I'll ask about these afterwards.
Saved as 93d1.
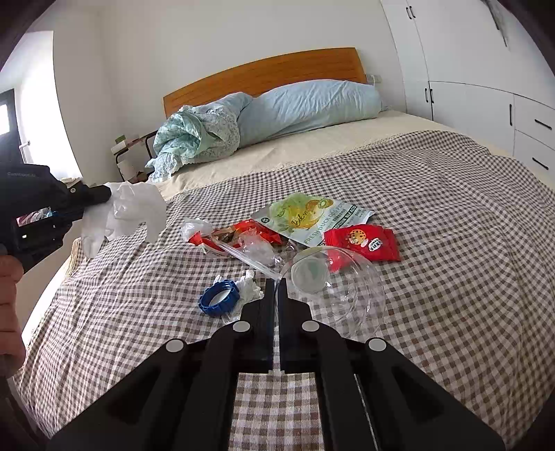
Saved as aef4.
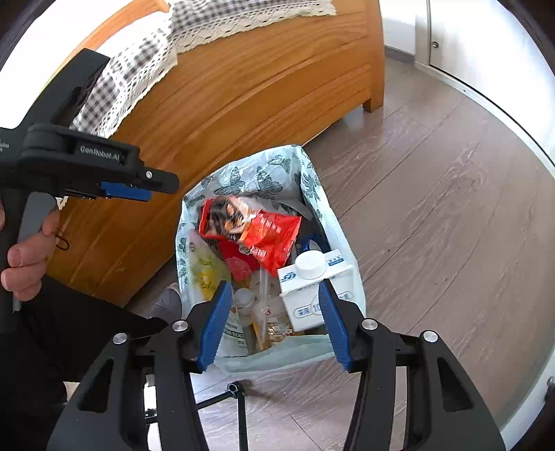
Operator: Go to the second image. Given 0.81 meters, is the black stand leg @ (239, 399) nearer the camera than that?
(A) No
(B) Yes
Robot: B
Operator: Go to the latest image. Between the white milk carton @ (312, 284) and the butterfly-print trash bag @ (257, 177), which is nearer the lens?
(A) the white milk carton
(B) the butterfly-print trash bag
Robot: A
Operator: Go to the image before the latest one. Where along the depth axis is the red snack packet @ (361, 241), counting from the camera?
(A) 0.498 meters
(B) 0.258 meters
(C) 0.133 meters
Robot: B
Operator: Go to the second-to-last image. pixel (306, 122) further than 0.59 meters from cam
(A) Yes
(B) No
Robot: A
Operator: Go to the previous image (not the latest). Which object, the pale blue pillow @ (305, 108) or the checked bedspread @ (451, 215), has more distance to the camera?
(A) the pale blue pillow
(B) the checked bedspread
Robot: A
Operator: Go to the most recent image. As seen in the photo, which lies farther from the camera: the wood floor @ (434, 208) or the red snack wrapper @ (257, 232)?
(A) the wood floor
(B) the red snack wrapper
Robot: A
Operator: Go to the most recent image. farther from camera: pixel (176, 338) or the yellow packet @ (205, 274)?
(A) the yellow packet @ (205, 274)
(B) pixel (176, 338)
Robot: A
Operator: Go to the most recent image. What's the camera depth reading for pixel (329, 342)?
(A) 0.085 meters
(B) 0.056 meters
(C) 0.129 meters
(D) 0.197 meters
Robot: D
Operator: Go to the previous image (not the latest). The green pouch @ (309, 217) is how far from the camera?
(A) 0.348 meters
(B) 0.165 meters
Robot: A
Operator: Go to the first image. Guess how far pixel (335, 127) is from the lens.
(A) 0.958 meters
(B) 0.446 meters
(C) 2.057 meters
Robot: A
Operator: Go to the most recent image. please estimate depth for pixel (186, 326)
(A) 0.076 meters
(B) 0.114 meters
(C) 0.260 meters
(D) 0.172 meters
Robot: A
